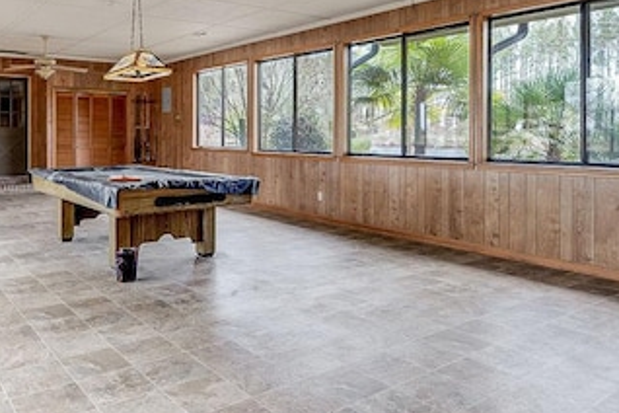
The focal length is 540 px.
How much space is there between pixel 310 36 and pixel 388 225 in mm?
2956

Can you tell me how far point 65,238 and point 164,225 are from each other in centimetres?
163

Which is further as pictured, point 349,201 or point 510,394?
point 349,201

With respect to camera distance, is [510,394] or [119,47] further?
[119,47]

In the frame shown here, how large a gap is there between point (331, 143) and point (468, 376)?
4912 millimetres

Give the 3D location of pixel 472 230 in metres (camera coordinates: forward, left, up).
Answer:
(6.04, -1.65, -0.22)

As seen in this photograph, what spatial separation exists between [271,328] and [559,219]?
3.19 m

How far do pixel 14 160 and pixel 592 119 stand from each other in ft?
32.3

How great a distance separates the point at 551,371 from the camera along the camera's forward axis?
3.20 meters

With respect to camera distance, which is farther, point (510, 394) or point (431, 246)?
point (431, 246)

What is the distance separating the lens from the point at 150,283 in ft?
14.4

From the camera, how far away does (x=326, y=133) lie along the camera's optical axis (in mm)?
7753

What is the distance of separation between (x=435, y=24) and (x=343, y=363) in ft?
14.4

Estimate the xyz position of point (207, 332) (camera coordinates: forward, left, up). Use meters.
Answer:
(3.44, 0.66, -0.77)

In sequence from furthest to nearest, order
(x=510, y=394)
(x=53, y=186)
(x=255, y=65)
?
(x=255, y=65) → (x=53, y=186) → (x=510, y=394)

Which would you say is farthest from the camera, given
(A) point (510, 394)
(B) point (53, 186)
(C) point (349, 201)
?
(C) point (349, 201)

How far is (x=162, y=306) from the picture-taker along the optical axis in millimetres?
3854

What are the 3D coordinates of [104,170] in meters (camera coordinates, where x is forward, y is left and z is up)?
(6.26, 2.50, 0.44)

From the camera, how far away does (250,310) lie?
387 centimetres

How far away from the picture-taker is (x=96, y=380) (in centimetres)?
272

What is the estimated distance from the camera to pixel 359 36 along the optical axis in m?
7.03

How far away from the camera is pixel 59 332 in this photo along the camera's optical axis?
329 centimetres

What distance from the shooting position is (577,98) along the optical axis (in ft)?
17.3
